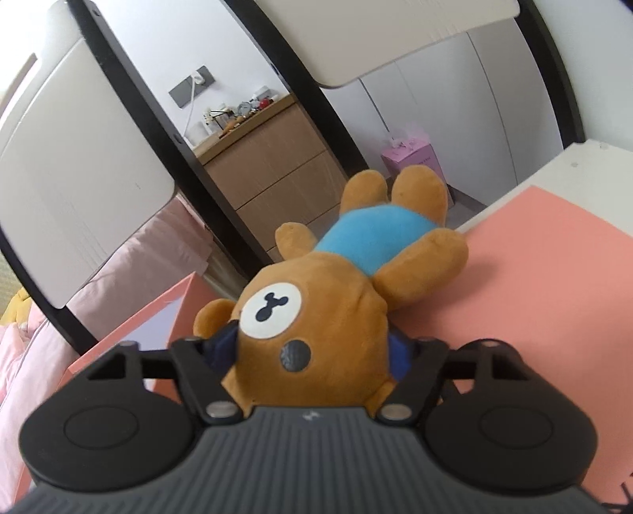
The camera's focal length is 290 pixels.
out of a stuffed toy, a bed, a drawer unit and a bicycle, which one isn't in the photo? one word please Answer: bicycle
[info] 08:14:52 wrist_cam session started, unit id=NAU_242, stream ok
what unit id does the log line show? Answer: the unit id in the log is NAU_242.
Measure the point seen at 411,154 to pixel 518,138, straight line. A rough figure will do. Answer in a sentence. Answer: Going straight from the point seen at 411,154 to pixel 518,138 covers 42cm.
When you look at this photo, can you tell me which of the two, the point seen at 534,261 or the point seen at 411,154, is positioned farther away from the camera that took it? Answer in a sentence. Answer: Of the point seen at 534,261 and the point seen at 411,154, the camera is farther from the point seen at 411,154.
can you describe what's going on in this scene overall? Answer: a black gripper is holding a brown plush toy with a blue middle over a white surface with a pink sheet on it. behind it there's pink bedding on the left, a wooden drawer unit with small items on top, and pale cabinet doors. the room looks bright and the view is tilted.
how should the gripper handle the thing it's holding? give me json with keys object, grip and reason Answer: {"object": "plush toy", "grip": "gentle but steady", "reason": "it's soft and squashes easily, so a light squeeze is enough to hold it"}
